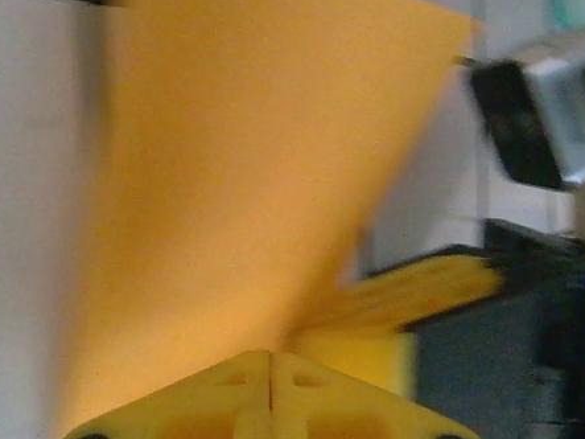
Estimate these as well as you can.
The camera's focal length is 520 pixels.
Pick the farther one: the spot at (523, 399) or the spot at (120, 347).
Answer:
The spot at (523, 399), it's more distant.
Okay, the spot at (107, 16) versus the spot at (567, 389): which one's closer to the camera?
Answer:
The spot at (107, 16) is nearer.
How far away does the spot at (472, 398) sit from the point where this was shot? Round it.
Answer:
Somewhere near 14 centimetres.
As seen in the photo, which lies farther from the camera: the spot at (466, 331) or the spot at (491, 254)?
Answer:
It's the spot at (491, 254).
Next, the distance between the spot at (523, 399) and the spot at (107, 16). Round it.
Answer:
approx 14 centimetres
